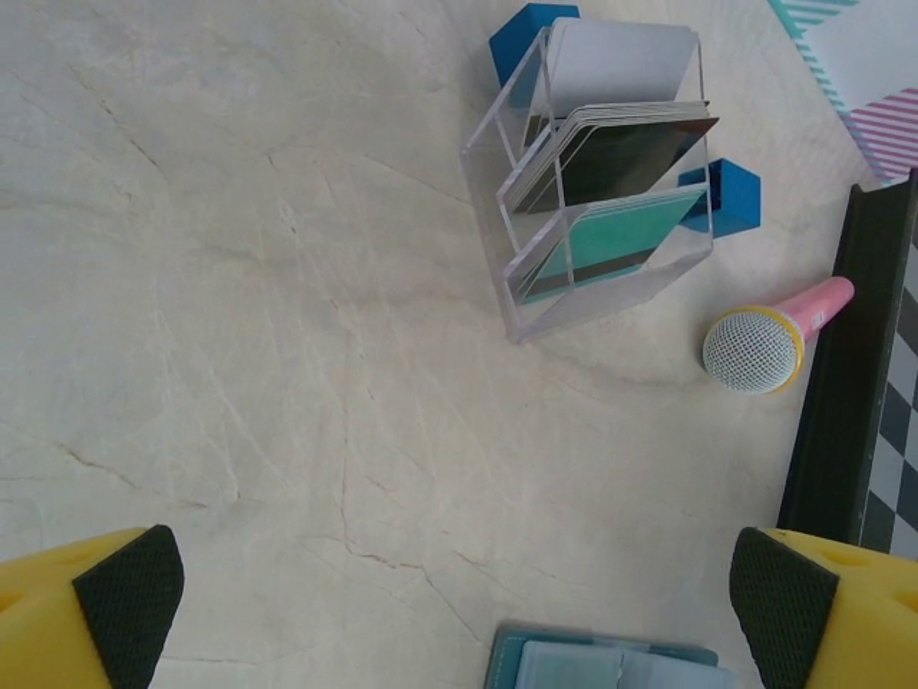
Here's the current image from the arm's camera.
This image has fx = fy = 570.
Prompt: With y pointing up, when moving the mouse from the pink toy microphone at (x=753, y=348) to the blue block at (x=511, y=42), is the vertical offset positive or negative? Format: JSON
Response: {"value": "positive"}

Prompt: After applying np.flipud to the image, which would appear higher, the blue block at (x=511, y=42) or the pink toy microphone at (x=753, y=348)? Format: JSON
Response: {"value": "the pink toy microphone"}

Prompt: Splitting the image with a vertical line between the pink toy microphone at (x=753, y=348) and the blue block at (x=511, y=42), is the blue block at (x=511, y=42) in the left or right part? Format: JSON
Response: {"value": "left"}

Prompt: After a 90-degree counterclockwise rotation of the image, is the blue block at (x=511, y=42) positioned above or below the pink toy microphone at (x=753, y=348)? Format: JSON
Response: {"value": "below"}

